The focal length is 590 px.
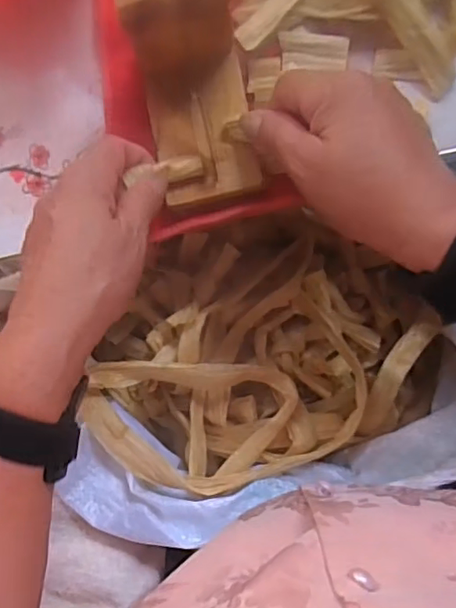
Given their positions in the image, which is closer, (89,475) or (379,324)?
(89,475)

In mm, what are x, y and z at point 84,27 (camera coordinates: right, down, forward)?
(-96, -182, 395)

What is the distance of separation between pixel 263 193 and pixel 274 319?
4.63 inches

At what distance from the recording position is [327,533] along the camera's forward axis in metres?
0.268

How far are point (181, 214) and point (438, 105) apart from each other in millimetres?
167

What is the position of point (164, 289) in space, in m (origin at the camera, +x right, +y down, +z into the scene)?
(-0.048, -0.010, 0.437)

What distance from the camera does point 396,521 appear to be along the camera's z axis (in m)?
0.271

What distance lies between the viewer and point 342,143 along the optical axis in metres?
0.293

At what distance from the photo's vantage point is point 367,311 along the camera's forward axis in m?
0.468

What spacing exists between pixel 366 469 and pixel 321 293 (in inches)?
5.17

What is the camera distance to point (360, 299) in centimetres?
46.8

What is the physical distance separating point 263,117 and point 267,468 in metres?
0.220

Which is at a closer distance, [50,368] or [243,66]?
[50,368]

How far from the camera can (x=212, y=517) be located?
0.368 metres

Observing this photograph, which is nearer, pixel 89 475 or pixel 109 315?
pixel 109 315

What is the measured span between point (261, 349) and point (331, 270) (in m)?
0.090

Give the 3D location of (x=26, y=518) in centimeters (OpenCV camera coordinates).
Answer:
(-9.6, 10.2, 26.8)

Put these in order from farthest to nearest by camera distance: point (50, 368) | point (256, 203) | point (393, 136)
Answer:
point (256, 203) > point (393, 136) > point (50, 368)

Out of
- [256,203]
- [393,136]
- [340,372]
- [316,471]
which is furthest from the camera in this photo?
[340,372]

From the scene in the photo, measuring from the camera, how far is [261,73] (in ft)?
1.232

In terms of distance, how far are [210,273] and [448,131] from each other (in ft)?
0.575

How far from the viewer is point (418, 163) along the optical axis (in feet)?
0.963

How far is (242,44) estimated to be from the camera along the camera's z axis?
36.2 cm
